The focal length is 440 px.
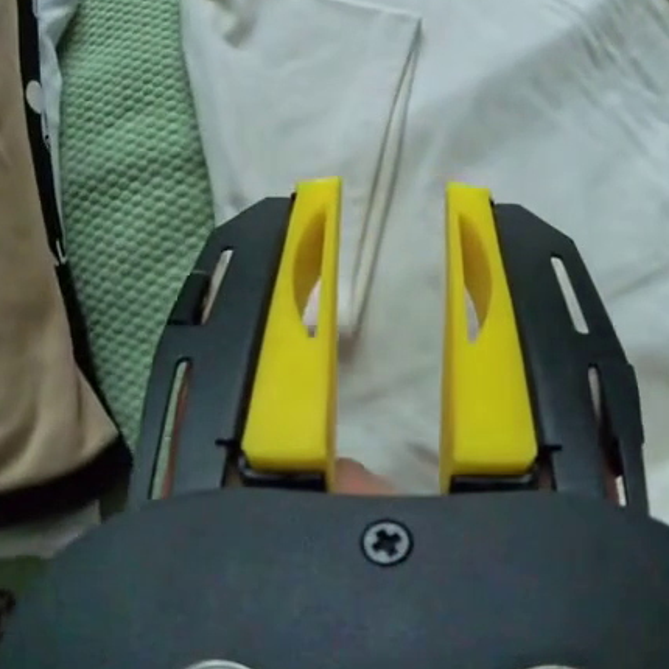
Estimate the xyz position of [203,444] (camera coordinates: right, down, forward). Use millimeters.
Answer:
(-22, 19, 73)

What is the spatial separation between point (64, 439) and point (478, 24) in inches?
12.60

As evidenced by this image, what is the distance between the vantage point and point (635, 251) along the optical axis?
20.8cm

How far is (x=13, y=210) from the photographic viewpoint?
0.544 ft

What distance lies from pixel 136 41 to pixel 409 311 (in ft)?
0.751

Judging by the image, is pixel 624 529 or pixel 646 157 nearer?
pixel 624 529

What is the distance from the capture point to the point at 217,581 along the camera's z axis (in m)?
0.055

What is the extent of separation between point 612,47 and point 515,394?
0.273m

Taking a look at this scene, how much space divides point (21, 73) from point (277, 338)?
199mm

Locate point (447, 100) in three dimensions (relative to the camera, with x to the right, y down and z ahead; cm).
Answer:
(6.1, -12.7, 21.0)

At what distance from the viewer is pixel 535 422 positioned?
0.071 metres

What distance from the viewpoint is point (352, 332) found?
222 millimetres

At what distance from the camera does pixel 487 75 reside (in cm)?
20.7

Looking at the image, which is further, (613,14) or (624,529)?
(613,14)

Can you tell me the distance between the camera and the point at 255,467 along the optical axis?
7.4 cm

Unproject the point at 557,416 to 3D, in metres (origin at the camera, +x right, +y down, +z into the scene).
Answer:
(0.038, 0.016, 0.070)

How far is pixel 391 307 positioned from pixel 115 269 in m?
0.148

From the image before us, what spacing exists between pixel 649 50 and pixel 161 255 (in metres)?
0.341

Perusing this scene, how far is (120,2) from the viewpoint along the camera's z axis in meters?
0.212

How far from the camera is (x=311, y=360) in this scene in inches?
3.23
